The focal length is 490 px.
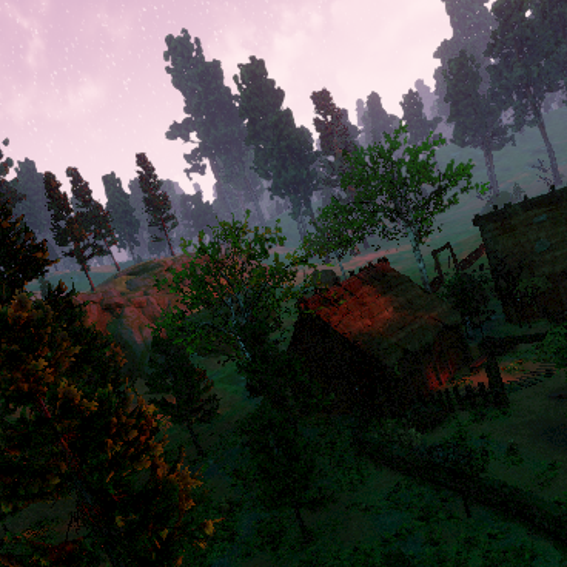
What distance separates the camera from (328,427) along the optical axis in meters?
30.8

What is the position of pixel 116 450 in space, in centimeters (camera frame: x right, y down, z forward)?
(-491, 492, 1340)

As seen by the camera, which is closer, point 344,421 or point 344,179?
point 344,421

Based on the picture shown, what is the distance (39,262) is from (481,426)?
936 inches

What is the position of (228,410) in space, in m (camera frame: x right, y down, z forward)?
(-4.78, 10.94, 40.83)

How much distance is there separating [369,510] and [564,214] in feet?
92.5

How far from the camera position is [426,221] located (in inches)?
1822

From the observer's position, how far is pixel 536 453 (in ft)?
72.6

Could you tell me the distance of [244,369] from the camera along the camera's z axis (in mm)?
25339

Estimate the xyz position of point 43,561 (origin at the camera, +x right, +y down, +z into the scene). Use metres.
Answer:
(-6.10, 7.11, 11.03)

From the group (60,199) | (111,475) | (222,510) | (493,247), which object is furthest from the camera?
(60,199)

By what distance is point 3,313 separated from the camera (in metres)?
12.7

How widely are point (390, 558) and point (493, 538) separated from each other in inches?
264

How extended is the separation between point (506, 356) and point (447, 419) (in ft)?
27.5

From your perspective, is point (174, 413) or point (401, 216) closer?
point (174, 413)

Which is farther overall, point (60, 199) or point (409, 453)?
point (60, 199)

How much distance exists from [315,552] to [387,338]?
46.5 ft

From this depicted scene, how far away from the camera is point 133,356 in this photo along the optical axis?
53.6 m

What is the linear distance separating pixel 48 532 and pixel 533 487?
28590 mm

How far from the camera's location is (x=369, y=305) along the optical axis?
3225 cm

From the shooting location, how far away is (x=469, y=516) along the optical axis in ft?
63.0

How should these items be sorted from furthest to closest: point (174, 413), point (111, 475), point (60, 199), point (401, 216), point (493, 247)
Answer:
point (60, 199) → point (401, 216) → point (493, 247) → point (174, 413) → point (111, 475)

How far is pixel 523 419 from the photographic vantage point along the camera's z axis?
82.2 ft
